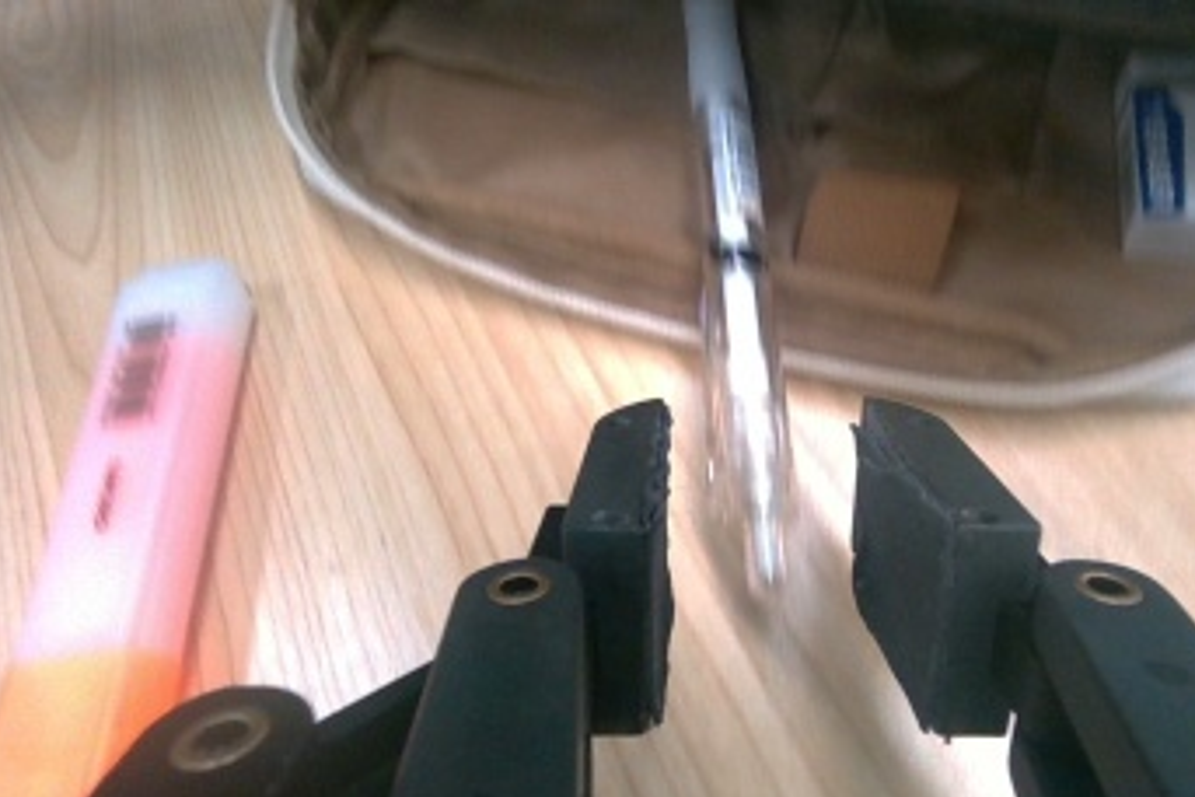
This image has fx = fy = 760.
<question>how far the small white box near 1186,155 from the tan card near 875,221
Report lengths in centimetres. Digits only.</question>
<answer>5.6</answer>
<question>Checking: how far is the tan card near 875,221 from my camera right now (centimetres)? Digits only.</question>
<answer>14.3</answer>
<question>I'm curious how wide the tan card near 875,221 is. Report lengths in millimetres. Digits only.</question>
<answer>26</answer>
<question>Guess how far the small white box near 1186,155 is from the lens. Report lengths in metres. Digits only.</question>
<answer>0.135</answer>
